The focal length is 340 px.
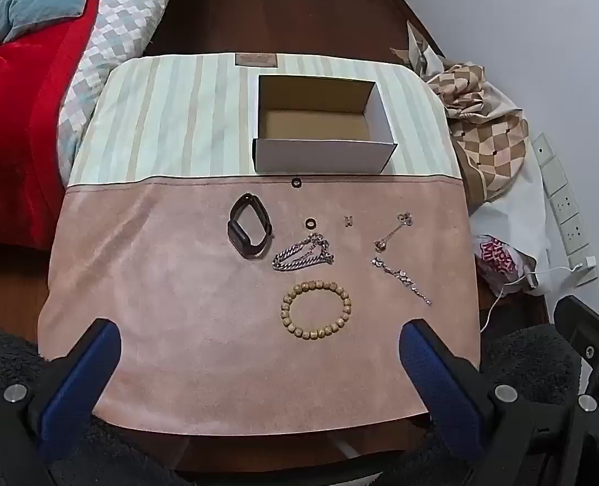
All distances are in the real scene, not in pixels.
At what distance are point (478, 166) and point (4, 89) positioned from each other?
1.08 meters

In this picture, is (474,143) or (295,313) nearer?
(295,313)

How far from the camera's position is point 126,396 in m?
0.32

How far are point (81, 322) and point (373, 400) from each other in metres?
0.36

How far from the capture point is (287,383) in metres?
0.35

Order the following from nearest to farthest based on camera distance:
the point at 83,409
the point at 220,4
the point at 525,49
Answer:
the point at 83,409
the point at 525,49
the point at 220,4

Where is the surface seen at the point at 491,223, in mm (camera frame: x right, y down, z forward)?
(528, -43, 818)

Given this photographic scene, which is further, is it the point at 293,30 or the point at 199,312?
the point at 293,30

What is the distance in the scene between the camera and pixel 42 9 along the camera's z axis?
44.3 cm

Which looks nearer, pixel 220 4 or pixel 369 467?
pixel 369 467

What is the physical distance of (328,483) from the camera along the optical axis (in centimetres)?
33.9

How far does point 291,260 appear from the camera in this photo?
1.342 feet

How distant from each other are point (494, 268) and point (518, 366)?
0.51 meters

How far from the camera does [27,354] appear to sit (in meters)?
0.30

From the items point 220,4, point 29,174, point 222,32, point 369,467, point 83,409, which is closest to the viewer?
point 83,409

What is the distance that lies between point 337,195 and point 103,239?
0.32m

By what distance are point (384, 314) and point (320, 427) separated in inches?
6.01

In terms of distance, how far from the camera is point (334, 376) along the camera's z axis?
1.192 ft

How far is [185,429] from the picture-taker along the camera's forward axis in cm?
31.7

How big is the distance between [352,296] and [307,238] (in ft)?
0.29

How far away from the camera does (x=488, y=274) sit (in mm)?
848

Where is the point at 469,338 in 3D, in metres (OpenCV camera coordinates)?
(0.229, 0.128, 0.399)

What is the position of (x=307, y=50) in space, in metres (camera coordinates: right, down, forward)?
(0.050, -0.779, 1.222)
